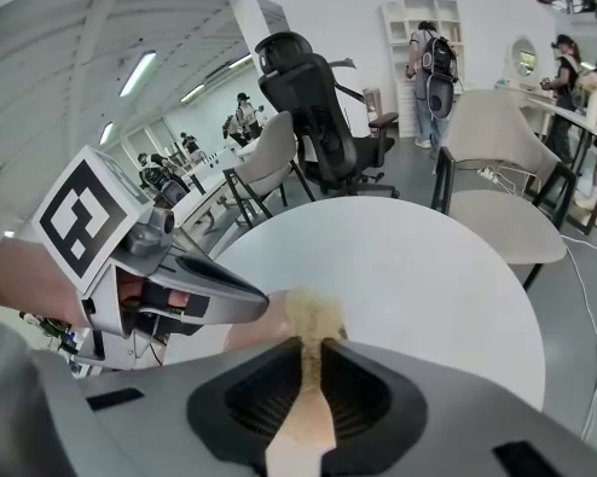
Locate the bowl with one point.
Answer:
[256, 333]

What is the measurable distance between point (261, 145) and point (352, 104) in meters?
1.351

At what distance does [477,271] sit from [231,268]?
36.2 centimetres

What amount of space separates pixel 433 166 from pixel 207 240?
2.258 meters

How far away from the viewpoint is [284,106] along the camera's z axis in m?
0.890

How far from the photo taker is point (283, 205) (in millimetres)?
1747

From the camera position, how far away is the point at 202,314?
12.5cm

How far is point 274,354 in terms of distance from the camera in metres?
0.079

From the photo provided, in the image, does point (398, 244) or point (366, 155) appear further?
point (366, 155)

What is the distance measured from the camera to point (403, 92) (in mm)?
1702

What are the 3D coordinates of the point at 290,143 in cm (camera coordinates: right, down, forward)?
(-5.0, -54.2, 98.3)

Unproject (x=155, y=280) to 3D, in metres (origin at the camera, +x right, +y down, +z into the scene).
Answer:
(-0.099, 0.027, 0.107)

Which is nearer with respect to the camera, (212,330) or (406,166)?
(212,330)

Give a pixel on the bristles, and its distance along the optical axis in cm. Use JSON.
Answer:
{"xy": [311, 307], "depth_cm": 11.1}

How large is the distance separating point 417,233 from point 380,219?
0.062 m

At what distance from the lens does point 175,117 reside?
14.479 feet

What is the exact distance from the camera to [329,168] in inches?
38.54

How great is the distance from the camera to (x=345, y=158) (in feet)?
2.947

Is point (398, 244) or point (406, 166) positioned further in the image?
point (406, 166)
